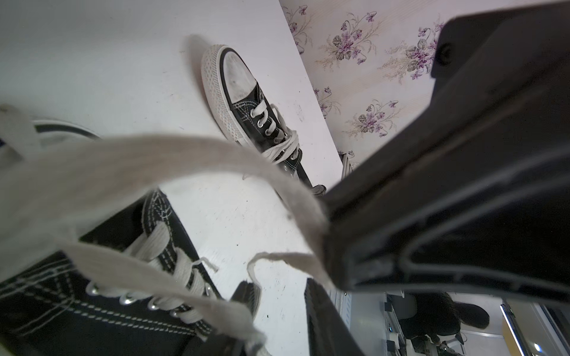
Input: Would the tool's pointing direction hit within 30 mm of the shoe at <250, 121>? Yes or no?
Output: No.
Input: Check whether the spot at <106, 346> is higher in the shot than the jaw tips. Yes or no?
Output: No.
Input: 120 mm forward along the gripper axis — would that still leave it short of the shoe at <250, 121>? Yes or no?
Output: Yes.
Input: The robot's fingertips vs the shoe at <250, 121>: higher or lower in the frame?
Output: Lower.
